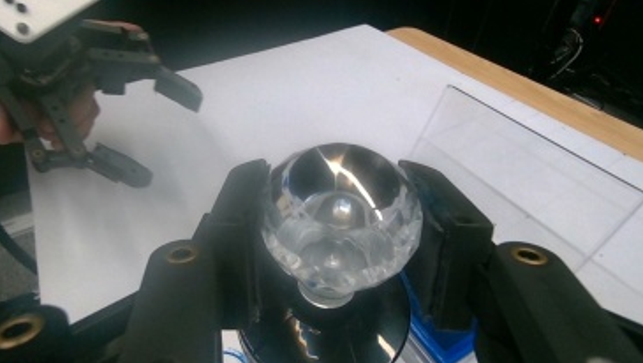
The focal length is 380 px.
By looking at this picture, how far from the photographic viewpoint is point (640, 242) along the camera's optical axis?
30.1 cm

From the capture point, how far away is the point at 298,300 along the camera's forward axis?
91mm

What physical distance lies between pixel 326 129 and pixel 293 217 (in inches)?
12.83

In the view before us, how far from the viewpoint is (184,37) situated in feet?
3.456

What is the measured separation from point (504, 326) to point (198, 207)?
10.98 inches

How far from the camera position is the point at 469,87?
0.476 metres

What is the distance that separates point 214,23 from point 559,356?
119.7cm

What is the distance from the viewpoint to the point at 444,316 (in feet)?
0.264

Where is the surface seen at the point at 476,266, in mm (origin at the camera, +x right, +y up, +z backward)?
(30, -17, -76)

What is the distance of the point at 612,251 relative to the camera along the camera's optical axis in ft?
0.963

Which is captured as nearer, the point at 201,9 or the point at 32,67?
the point at 32,67

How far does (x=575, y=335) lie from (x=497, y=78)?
54.2cm

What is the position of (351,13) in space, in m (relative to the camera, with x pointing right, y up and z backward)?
(0.108, 0.616, -1.405)

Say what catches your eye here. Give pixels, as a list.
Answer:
- clear faceted knob (340,212)

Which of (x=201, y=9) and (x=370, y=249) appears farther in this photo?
(x=201, y=9)

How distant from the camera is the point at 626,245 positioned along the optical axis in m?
0.298

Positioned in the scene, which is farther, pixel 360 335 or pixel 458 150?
pixel 458 150

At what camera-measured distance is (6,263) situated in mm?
1031
